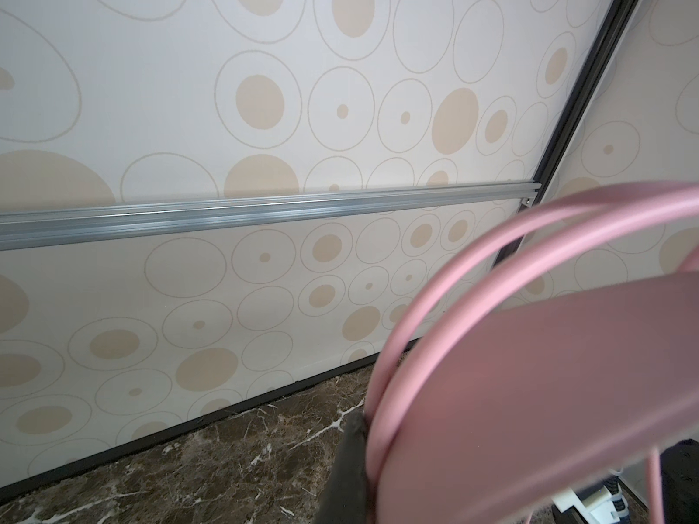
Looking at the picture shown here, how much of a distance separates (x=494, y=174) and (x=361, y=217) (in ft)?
1.097

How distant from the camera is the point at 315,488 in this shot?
20.77 inches

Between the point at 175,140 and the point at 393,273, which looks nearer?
the point at 175,140

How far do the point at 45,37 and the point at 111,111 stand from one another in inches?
2.49

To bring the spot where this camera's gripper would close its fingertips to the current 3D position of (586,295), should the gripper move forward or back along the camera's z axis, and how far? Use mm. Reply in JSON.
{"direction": "back", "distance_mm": 25}

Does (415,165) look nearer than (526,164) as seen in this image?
Yes

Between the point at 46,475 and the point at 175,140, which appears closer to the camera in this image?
the point at 175,140

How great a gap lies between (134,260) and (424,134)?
47.6 cm

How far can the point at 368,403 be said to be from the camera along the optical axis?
0.276 ft

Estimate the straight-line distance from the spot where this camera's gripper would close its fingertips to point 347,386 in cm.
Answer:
63.8

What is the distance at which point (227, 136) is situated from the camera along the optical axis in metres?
0.386

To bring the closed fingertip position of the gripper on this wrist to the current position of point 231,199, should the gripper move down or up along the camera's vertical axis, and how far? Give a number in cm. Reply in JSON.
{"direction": "up", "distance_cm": 13.1}

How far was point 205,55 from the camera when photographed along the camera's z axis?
334 mm

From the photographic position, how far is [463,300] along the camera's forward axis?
0.203 feet

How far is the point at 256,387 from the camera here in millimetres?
669

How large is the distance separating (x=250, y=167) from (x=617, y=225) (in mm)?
426

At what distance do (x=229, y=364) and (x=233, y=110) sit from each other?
44.1 centimetres

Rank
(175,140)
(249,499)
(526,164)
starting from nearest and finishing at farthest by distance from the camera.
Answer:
(175,140) → (249,499) → (526,164)

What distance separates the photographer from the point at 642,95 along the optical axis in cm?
51.8

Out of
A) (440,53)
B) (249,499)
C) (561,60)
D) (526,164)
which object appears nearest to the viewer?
(440,53)

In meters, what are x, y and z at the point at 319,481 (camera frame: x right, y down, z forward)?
(-0.053, 0.372, 0.538)

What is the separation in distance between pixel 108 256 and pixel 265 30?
1.084 ft

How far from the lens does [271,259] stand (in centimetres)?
51.7

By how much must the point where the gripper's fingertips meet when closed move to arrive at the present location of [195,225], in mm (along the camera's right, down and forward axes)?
(-206, -95, 306)

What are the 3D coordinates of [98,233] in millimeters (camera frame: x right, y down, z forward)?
(-286, -31, 360)

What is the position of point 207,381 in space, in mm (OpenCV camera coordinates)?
(-275, 220, 601)

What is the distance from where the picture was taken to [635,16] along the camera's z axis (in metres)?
0.515
